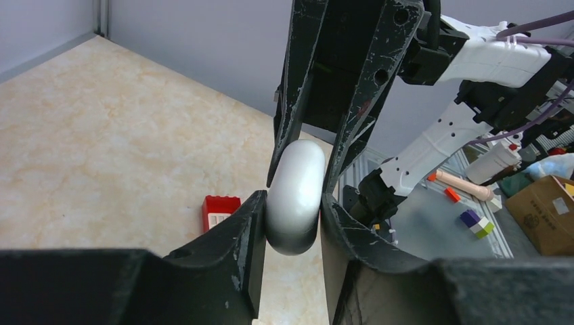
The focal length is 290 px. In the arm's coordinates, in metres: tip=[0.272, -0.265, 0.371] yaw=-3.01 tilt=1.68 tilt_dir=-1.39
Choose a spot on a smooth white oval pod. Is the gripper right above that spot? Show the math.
Smooth white oval pod: at (296, 189)
Where the gripper would land: (291, 200)
Offset right in the picture ≈ -0.007 m
Offset up in the picture ≈ -0.015 m, after correcting for the viewing angle (in raw pixels, the point is above the landing spot)
Picture right, in the arm's axes = (cos(yaw), sin(yaw)) = (cos(-3.01), sin(-3.01)) = (-0.991, -0.131)
Picture up, in the arm's axes = (-sin(yaw), cos(yaw)) = (0.131, -0.991)
Move = offset right × picture right + offset up × picture up = -0.007 × (-0.991, -0.131) + (-0.015) × (0.131, -0.991) = (0.005, 0.016) m
New position = tip + move = (0.272, -0.265) + (0.005, 0.016) = (0.277, -0.249) m
Length of the move = √(0.005² + 0.016²) = 0.017 m
Lined up (within 0.02 m)? 0.017 < 0.02, so yes
